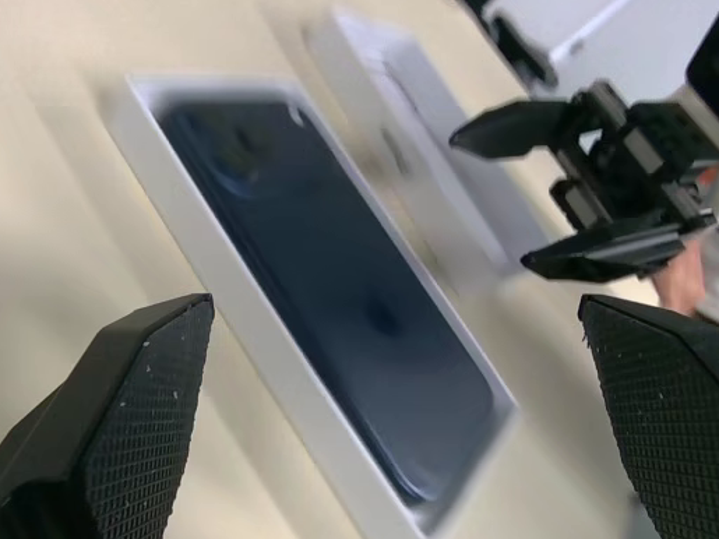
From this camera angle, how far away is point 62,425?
6.1 centimetres

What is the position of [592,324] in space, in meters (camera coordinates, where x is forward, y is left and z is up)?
(0.102, -0.043, -0.010)

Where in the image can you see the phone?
(349,291)

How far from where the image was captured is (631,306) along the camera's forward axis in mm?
94

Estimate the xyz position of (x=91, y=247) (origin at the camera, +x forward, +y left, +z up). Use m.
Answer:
(0.154, 0.076, 0.006)

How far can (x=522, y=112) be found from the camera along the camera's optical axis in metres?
0.234

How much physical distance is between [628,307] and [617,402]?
0.62 inches

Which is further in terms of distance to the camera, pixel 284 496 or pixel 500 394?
pixel 500 394

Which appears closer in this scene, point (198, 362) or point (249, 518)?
point (198, 362)

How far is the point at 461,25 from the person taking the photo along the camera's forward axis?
0.561 m

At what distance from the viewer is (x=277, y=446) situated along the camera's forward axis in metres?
0.163

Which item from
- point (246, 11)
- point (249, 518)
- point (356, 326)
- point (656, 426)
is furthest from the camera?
point (246, 11)

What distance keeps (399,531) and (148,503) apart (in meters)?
0.110

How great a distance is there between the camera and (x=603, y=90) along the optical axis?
24.3 cm

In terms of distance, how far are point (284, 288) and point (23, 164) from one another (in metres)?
0.083

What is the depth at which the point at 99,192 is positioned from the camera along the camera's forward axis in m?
0.164

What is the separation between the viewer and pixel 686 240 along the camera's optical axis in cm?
22.3

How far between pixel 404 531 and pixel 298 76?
220mm
